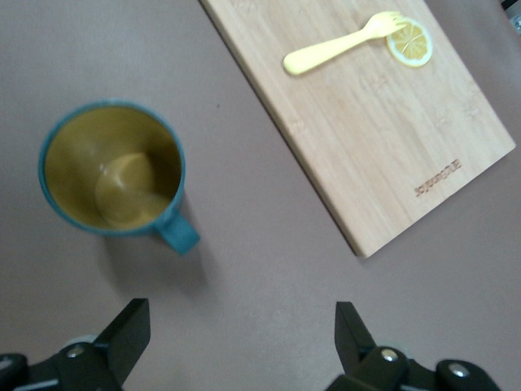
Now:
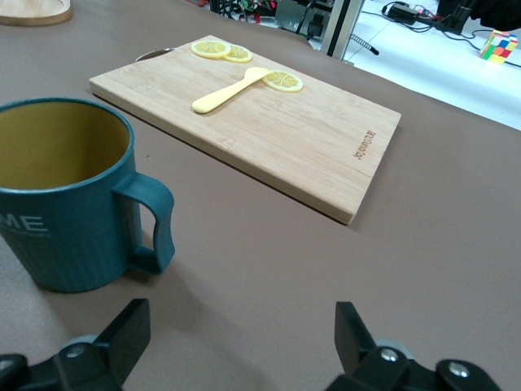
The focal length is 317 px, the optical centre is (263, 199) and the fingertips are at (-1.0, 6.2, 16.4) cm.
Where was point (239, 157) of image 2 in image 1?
[300, 150]
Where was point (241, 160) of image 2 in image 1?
[300, 153]
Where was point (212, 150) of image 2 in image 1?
[280, 126]
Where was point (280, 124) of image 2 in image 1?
[365, 117]
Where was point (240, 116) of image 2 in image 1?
[328, 91]
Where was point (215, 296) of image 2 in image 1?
[221, 282]
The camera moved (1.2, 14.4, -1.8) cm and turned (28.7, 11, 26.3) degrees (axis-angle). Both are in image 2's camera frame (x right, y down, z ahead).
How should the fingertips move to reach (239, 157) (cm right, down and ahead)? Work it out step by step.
Same point in image 1: (300, 150)
Lens distortion: small
Without the rotation = (300, 150) rotated by (-28.7, -11, -26.3) degrees = (251, 311)
Shift in y = 311 - 157 = 154 px
Pixels from centre = 311 - 199 = 112 px
Depth = (focal length * move down - pixels from centre * move ahead) / shift = (317 * 14.4 - 112 * (-1.8)) / 154 = (4564.8 - (-201.6)) / 154 = 4766.4 / 154 = 31.0 cm
Right of the camera = (x - centre x) * depth / focal length = (239 - 263) * 31.0 / 317 = -2.3 cm
Down from the camera = (y - centre y) * depth / focal length = (157 - 199) * 31.0 / 317 = -4.1 cm
From the fingertips = (right, down, depth) - fingertips = (-2.3, -4.1, 31.0) - (-1.0, 6.2, 16.4) = (-1.3, -10.3, 14.6) cm
Is that point where the fingertips would close? no
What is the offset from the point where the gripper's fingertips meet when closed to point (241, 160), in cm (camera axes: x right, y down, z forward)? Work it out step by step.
Same point in image 1: (300, 153)
Lens distortion: small
Without the rotation = (300, 153) rotated by (-28.7, -11, -26.3) degrees = (253, 314)
Shift in y = 314 - 160 = 154 px
Pixels from centre = 314 - 199 = 115 px
Depth = (focal length * move down - pixels from centre * move ahead) / shift = (317 * 14.4 - 115 * (-1.8)) / 154 = (4564.8 - (-207)) / 154 = 4771.8 / 154 = 31.0 cm
Right of the camera = (x - centre x) * depth / focal length = (241 - 263) * 31.0 / 317 = -2.2 cm
Down from the camera = (y - centre y) * depth / focal length = (160 - 199) * 31.0 / 317 = -3.8 cm
From the fingertips = (right, down, depth) - fingertips = (-2.2, -3.8, 31.0) - (-1.0, 6.2, 16.4) = (-1.2, -10.0, 14.6) cm
Is that point where the fingertips would close? no
